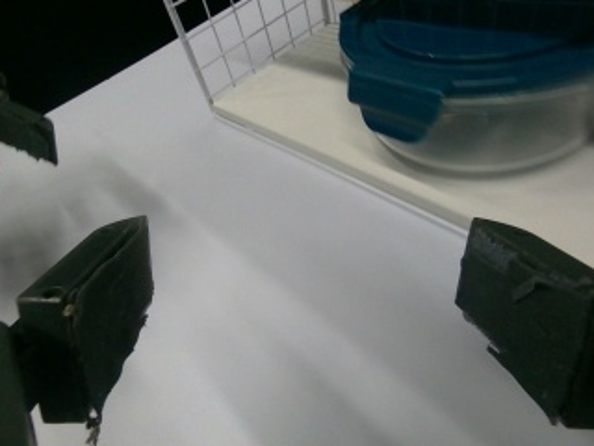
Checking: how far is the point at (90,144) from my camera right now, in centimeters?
37.3 cm.

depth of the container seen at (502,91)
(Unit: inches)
6.8 in.

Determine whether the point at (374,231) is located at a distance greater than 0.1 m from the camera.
Yep.

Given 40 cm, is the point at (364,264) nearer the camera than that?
Yep.

